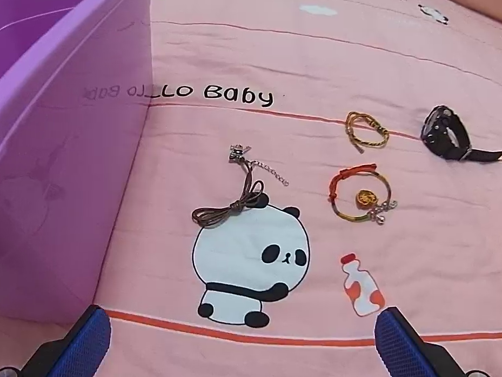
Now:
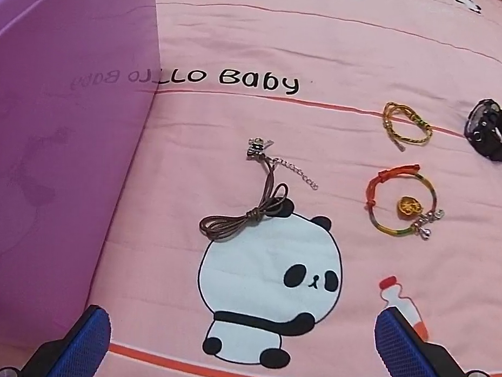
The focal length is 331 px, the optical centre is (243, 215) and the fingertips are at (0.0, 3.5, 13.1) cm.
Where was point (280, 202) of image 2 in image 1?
[257, 196]
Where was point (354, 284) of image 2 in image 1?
[319, 260]
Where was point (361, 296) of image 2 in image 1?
[326, 269]
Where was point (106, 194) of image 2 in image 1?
[112, 191]
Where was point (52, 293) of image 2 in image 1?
[68, 271]
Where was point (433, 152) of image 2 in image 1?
[390, 153]
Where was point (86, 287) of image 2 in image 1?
[97, 267]
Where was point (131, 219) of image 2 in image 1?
[134, 211]
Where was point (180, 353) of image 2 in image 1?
[179, 317]
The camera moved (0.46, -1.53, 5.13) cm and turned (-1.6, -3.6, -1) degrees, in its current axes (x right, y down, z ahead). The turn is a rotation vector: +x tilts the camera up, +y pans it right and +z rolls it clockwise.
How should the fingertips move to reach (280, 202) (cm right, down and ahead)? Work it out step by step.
In image 1: (257, 196)
Lens distortion: small
Corrected for the turn = (257, 196) rotated by (1.6, 3.6, 1) degrees = (278, 187)
Parallax in y = 187 - 202 = -15 px
Pixels from centre = 187 - 215 = -28 px
Depth = (focal length * move down - pixels from centre * move ahead) / parallax = (331 * (-1.53) - (-28) * 5.13) / (-15) = (-506.43 - (-143.64)) / (-15) = -362.79 / (-15) = 24.2 cm
Right of the camera = (x - centre x) * depth / focal length = (280 - 243) * 24.2 / 331 = 2.7 cm
Down from the camera = (y - centre y) * depth / focal length = (202 - 215) * 24.2 / 331 = -1.0 cm
Offset = (right, down, depth) - fingertips = (2.7, -1.0, 24.2) - (0.0, 3.5, 13.1) = (2.7, -4.5, 11.1) cm
Between the fingers? no
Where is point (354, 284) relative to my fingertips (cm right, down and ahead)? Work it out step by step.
In image 1: (319, 260)
Lens distortion: too large to triangulate
Depth by eye ~ 20.4 cm
Right of the camera ~ 7.2 cm
Down from the camera ~ 4.5 cm
Offset = (right, down, depth) - fingertips = (7.2, 4.5, 20.4) - (0.0, 3.5, 13.1) = (7.2, 1.0, 7.3) cm
Between the fingers? no
